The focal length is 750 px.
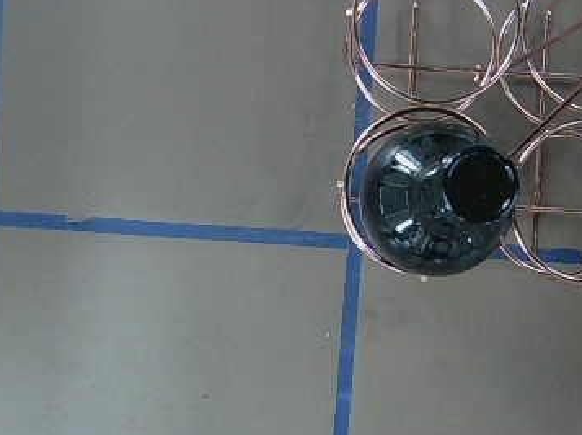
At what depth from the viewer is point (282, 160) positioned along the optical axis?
500 millimetres

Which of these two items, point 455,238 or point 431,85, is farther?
point 431,85

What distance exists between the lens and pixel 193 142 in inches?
19.85

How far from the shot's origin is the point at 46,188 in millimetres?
511

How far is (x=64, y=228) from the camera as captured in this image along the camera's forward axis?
20.07 inches

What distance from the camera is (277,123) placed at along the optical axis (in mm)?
500

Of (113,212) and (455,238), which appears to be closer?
(455,238)

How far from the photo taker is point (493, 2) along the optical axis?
49.2 centimetres

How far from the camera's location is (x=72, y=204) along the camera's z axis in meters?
0.510

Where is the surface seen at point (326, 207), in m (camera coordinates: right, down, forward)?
(0.024, -0.006, 0.497)

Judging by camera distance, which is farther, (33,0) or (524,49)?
(33,0)

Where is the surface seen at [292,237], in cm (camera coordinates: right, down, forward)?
(0.1, 1.3, 49.9)

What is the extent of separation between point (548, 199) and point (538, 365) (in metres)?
0.111

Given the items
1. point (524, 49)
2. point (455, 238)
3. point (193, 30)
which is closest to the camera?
point (455, 238)

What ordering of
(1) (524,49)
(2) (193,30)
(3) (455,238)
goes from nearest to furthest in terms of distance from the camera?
(3) (455,238)
(1) (524,49)
(2) (193,30)

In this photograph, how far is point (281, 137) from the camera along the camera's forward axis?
500 millimetres

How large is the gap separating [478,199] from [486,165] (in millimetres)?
11

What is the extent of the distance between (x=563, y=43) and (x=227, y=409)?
328mm

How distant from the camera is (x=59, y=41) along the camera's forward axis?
0.512 meters

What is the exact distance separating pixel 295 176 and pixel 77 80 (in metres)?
0.154

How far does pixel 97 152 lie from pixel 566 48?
0.315 meters

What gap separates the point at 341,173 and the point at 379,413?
0.161 m

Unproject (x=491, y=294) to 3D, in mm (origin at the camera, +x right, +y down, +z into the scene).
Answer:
(133, 51, 487)
